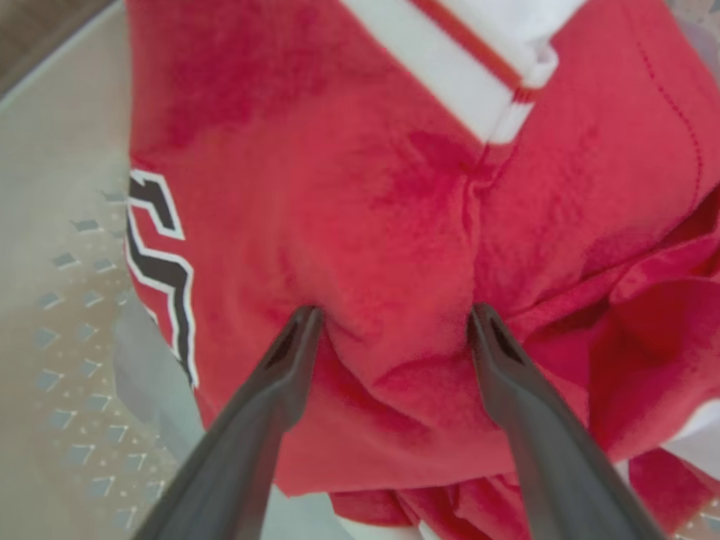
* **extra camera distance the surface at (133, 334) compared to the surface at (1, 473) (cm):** 5.7
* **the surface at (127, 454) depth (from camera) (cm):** 13.7
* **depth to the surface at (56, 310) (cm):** 13.2
